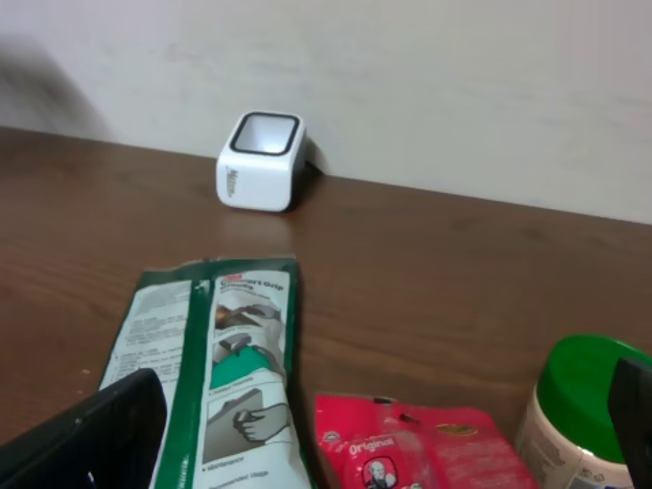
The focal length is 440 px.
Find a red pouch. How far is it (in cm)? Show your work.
Location: (397, 446)
Edges: (318, 442), (505, 442)
Size in pixels = 505 - 318 = 187 px
Real size: about 10.3 cm
Depth = focal length * real size / size in pixels = 440 * 10.3 / 187 = 24.2 cm
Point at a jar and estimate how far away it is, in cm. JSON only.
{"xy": [568, 448], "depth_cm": 21.6}
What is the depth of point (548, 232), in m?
0.541
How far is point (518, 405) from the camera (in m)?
0.308
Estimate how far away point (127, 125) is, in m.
0.666
